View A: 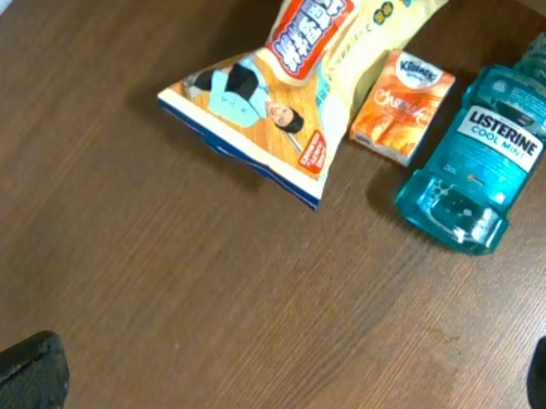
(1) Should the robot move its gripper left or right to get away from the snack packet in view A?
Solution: left
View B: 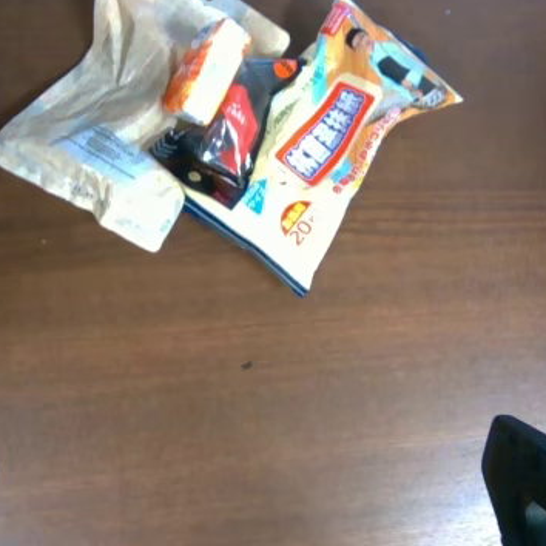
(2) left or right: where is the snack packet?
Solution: right
